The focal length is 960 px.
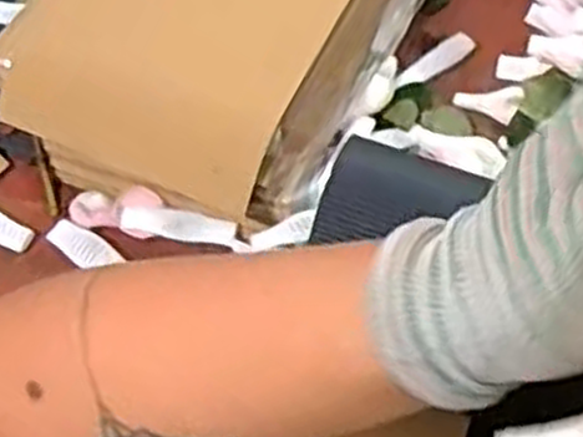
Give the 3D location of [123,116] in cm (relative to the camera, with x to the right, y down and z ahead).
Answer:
(-13.7, -8.3, 77.4)

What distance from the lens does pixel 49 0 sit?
29.20 inches

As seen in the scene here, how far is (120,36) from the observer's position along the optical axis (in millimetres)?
759

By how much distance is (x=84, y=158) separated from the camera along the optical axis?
0.79 meters

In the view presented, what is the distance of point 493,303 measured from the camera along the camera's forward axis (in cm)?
22.1

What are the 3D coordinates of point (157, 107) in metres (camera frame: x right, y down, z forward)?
(-0.110, -0.091, 0.780)

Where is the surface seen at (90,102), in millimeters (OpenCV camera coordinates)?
(-162, -93, 762)

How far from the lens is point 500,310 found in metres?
0.22

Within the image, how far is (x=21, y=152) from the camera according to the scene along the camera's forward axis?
2.591 feet

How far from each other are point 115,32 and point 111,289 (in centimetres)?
48.5

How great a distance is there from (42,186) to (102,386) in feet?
1.67

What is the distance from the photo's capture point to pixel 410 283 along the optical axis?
0.24 meters

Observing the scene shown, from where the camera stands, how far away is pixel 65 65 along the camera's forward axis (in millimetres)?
749

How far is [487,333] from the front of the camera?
227 millimetres
